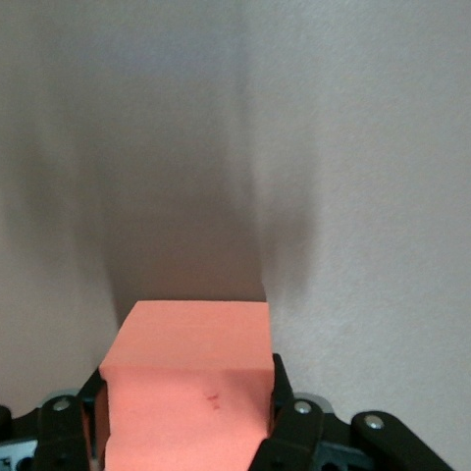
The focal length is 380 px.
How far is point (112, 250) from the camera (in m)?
0.18
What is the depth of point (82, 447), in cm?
8.8
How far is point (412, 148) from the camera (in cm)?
16.0
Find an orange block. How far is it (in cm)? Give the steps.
Position in the image: (187, 367)
Endpoints: (109, 386), (272, 386)
Size in the image = 272 - 109 = 163 px
Physical size ≈ 5.4 cm
Distance from the camera = focal length · physical size / size in the image = 380 · 5.4 / 163 = 12.6 cm
